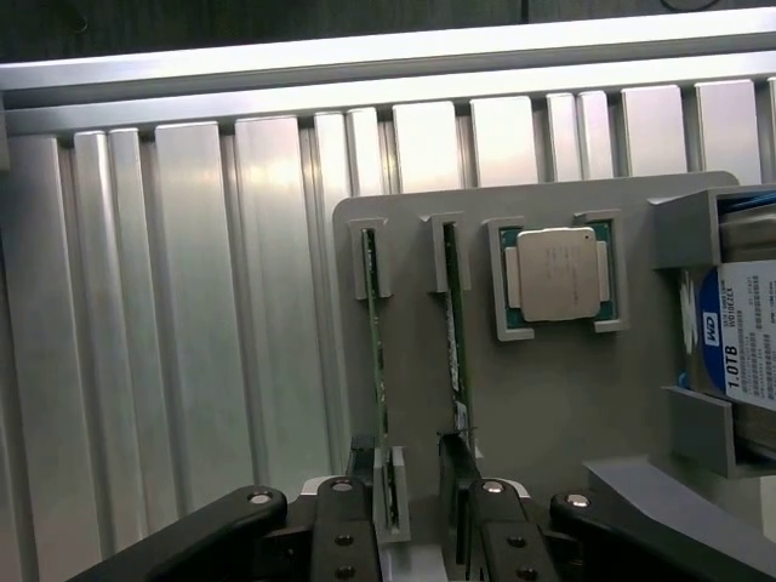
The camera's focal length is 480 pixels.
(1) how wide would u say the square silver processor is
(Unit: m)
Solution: 0.038
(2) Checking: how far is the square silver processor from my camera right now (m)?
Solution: 0.223
